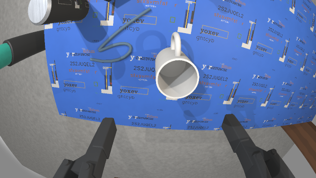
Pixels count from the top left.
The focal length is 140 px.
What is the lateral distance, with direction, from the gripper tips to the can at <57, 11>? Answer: left 15.5 cm
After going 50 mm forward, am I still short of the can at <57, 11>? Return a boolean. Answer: true
